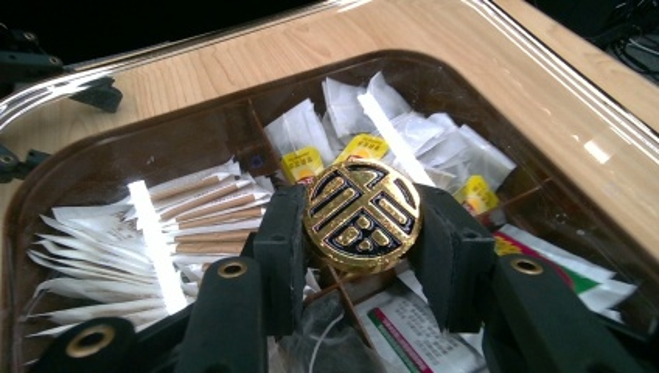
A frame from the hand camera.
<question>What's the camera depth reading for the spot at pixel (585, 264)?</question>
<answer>16.2 centimetres from the camera.</answer>
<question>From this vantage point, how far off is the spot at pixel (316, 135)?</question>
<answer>Somewhere near 20.6 centimetres.</answer>
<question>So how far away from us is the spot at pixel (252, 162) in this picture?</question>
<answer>The spot at pixel (252, 162) sits about 23.1 centimetres away.</answer>
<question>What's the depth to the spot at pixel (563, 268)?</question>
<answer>Close to 16.3 centimetres.</answer>
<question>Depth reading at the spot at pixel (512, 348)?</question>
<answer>It's about 6.4 centimetres away.</answer>
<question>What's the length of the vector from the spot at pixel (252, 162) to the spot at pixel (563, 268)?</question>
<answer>Roughly 18.8 centimetres in a straight line.</answer>
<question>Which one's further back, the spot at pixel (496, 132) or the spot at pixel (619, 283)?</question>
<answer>The spot at pixel (496, 132) is further.</answer>
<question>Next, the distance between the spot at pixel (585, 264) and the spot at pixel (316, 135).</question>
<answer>approx 15.5 centimetres</answer>
